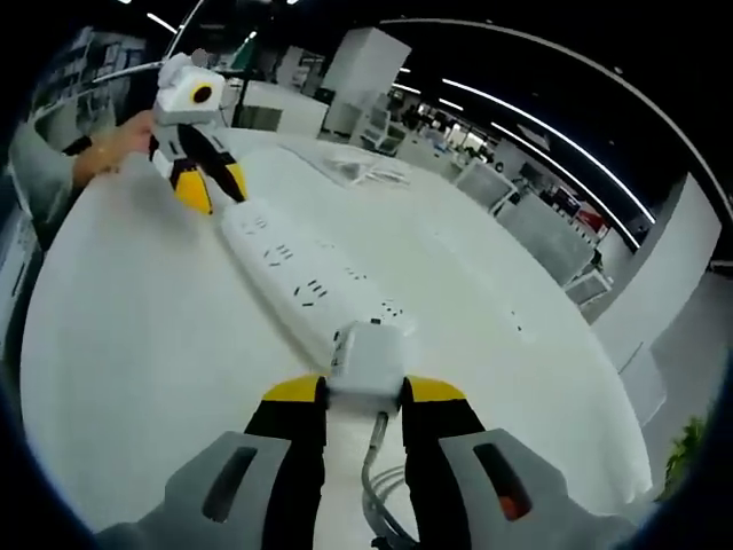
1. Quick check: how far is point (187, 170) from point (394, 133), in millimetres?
3437 millimetres
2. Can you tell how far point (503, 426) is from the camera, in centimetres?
17.9 centimetres
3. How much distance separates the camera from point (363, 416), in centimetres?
10.0 centimetres
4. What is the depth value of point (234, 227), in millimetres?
197 millimetres
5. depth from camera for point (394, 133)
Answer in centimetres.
297.9 centimetres
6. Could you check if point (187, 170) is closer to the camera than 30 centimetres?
yes
